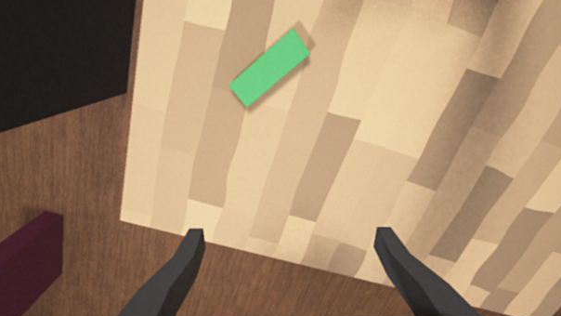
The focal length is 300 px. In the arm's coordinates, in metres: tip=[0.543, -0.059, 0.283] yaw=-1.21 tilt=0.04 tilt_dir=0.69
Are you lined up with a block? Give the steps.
Block: at (269, 68)
Spot straight below the gripper: (282, 123)
Gap right in the image: about -0.016 m
Gap up in the image: about 0.076 m
Image right, in the arm's axes = (cos(yaw), sin(yaw)) = (cos(-1.21), sin(-1.21)) = (0.353, -0.936)
Image up, in the arm's axes = (-sin(yaw), cos(yaw)) = (0.936, 0.353)
Move = gap right * image right + gap up * image up = -0.016 * (0.353, -0.936) + 0.076 * (0.936, 0.353) = (0.065, 0.042) m
Target = tip + move = (0.543, -0.059) + (0.065, 0.042) = (0.608, -0.017) m
Distance to move = sqrt(0.065^2 + 0.042^2) = 0.077 m
Lined up (within 0.02 m)? 0.077 >= 0.02, so no
